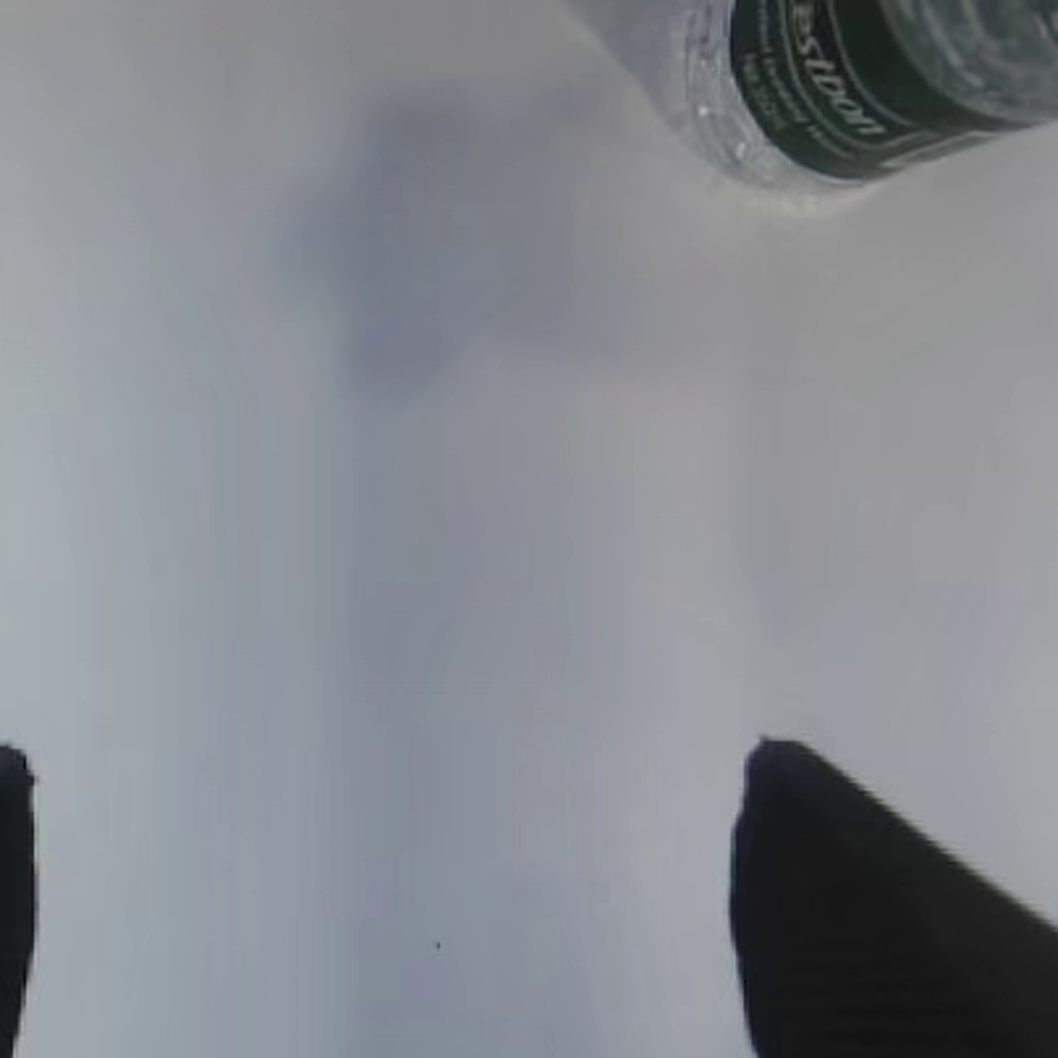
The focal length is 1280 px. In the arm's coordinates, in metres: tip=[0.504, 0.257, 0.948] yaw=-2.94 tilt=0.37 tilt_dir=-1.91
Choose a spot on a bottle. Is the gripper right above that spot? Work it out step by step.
Bottle: at (912, 32)
Spot straight below the gripper: (225, 599)
Error right in the picture ≈ 0.110 m
Error up in the picture ≈ 0.106 m
Picture right, in the arm's axes = (cos(yaw), sin(yaw)) = (cos(-2.94), sin(-2.94)) = (-0.980, -0.200)
Picture up, in the arm's axes = (-sin(yaw), cos(yaw)) = (0.200, -0.980)
Move = error right × picture right + error up × picture up = 0.110 × (-0.980, -0.200) + 0.106 × (0.200, -0.980) = (-0.087, -0.126) m
New position = tip + move = (0.504, 0.257) + (-0.087, -0.126) = (0.417, 0.131) m
Length of the move = √((-0.087)² + (-0.126)²) = 0.153 m
Lined up (within 0.02 m)? 0.153 ≥ 0.02, so no
